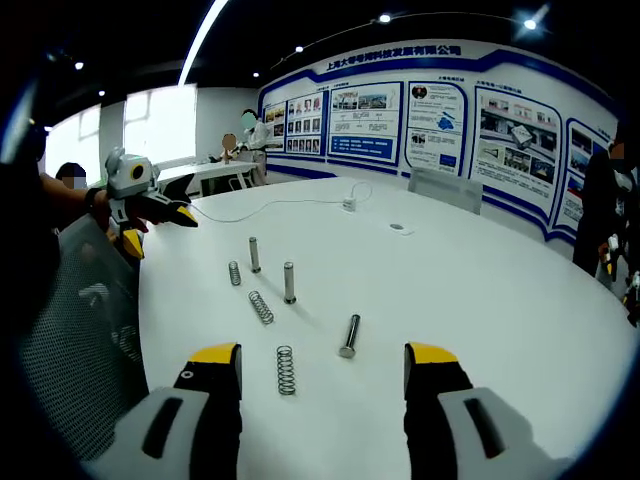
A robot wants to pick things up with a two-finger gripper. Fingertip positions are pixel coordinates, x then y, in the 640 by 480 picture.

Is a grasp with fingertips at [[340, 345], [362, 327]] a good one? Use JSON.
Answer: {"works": false, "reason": "slips"}

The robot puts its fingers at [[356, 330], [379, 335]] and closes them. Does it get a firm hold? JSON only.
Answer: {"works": false, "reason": "finger_hits_object"}

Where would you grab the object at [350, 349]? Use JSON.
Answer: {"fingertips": [[338, 333], [366, 338]]}

